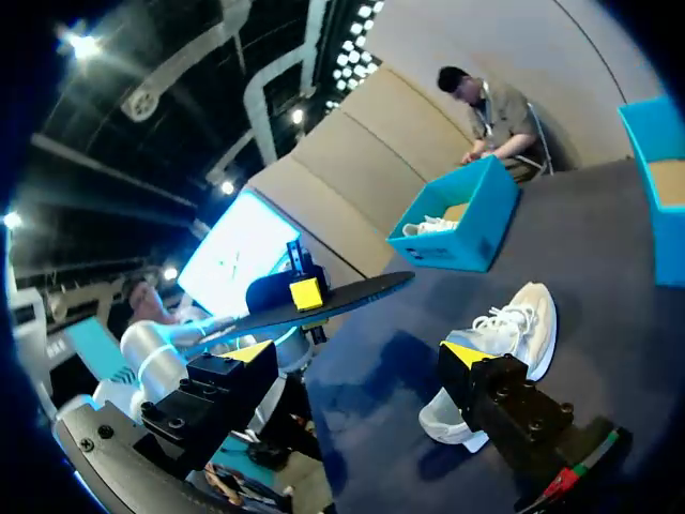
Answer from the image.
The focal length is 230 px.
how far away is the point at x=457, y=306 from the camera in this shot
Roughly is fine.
49 cm.
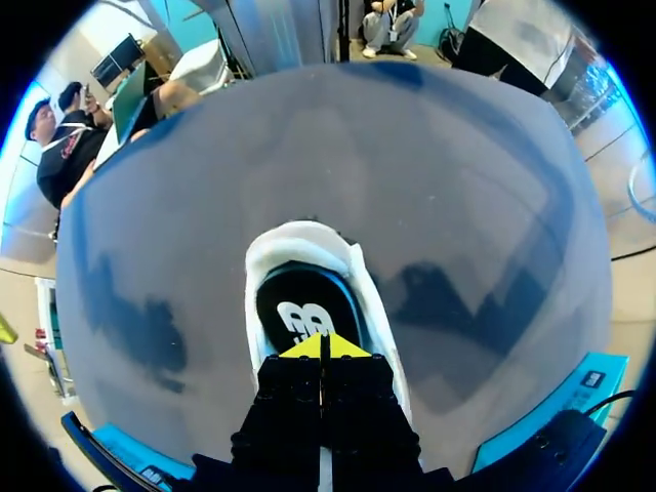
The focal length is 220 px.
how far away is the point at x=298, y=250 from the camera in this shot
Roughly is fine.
10 cm.
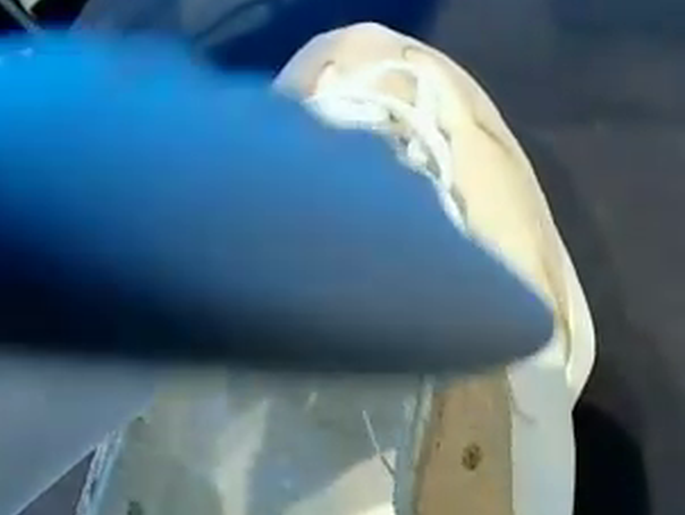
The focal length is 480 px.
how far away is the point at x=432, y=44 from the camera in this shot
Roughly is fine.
23 cm.
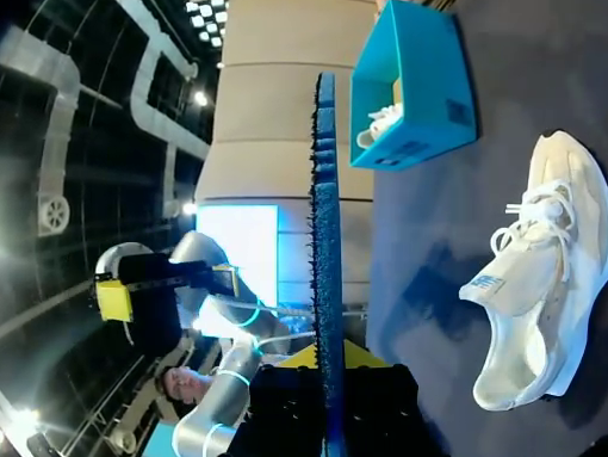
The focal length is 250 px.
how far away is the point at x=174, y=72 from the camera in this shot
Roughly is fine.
518 cm.
